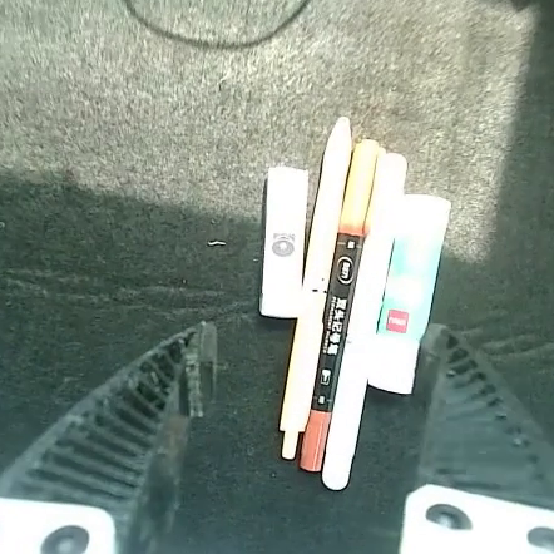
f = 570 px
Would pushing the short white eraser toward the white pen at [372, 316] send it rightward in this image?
Yes
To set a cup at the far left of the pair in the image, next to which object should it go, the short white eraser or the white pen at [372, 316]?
The short white eraser
